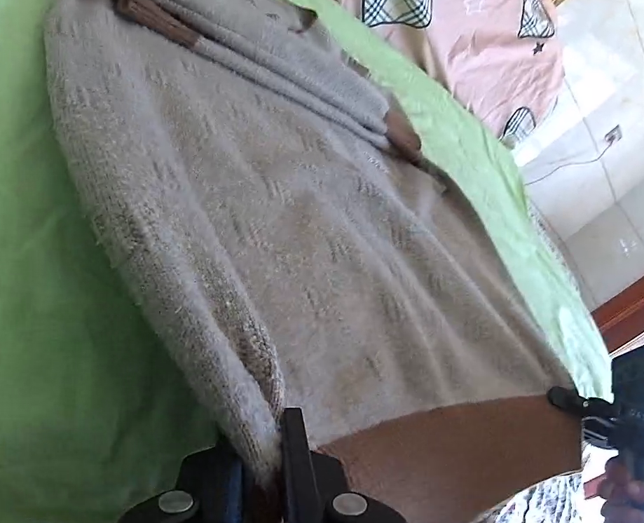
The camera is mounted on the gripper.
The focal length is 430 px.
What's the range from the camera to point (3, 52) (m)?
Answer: 0.178 m
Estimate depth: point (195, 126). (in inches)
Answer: 9.8 in
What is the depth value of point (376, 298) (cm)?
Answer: 26.9 cm
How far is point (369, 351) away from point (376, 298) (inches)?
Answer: 1.6 in
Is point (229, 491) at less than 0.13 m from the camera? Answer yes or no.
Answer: yes
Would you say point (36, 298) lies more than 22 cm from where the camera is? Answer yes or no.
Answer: no
